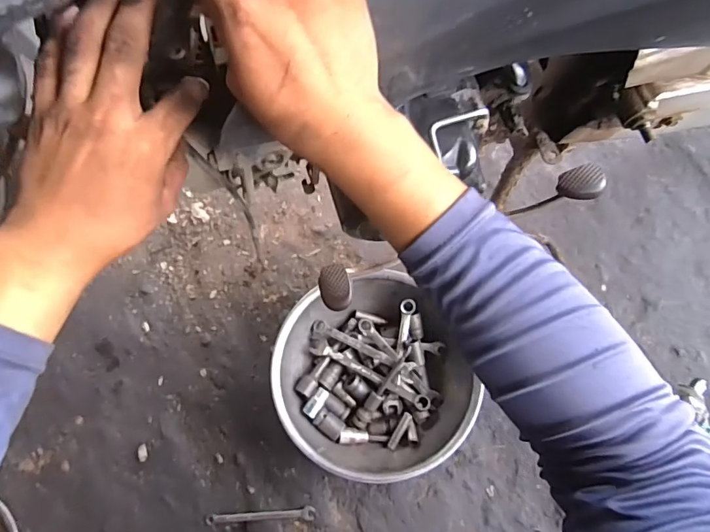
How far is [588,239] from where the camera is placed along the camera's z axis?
73.4 cm

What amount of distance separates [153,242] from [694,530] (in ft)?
2.38

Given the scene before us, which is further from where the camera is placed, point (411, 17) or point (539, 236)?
point (539, 236)

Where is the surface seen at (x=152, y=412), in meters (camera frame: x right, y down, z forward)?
(-0.292, 0.212, 0.661)

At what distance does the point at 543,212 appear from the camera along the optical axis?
2.419 ft

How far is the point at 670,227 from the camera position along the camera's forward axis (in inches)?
28.54

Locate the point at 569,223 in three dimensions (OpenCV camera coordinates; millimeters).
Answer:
(348, -69, 741)

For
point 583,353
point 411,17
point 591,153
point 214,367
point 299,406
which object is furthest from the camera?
point 591,153

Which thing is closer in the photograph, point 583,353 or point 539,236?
point 583,353

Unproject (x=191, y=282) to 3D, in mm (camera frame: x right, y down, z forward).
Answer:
(-256, 25, 719)

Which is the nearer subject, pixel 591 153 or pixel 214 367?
pixel 214 367

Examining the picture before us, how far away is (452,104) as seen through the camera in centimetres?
35.8

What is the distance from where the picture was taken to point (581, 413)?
23.5cm

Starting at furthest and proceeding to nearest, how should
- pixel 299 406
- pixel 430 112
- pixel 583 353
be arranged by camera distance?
pixel 299 406 → pixel 430 112 → pixel 583 353

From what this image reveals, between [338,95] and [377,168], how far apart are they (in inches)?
1.73

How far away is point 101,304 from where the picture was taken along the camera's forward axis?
704 mm

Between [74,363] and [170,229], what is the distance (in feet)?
0.80

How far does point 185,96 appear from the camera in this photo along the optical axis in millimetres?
287

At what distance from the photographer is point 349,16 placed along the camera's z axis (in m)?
0.24

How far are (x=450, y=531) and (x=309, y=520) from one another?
0.19m

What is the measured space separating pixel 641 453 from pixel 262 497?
53.0 cm

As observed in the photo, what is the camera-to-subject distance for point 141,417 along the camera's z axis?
2.155ft

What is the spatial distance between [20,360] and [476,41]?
12.83 inches
